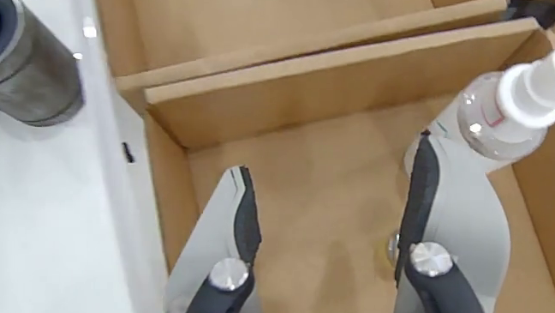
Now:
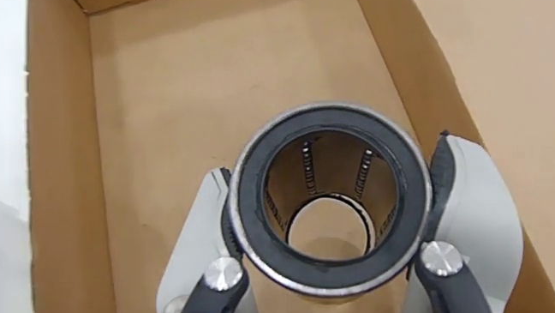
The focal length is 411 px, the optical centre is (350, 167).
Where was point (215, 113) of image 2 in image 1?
out of view
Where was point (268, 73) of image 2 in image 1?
out of view
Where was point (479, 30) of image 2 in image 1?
out of view
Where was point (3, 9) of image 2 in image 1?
out of view
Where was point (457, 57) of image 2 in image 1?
out of view
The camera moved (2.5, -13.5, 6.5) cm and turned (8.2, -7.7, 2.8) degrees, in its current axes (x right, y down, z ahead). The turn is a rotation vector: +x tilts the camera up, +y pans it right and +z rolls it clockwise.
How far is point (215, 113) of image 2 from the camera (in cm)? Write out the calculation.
Match in image 1: out of view, so can't triangulate
Depth by eye ≈ 27.4 cm
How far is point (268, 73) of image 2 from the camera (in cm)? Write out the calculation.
Match in image 1: out of view, so can't triangulate
Depth by eye ≈ 28.5 cm
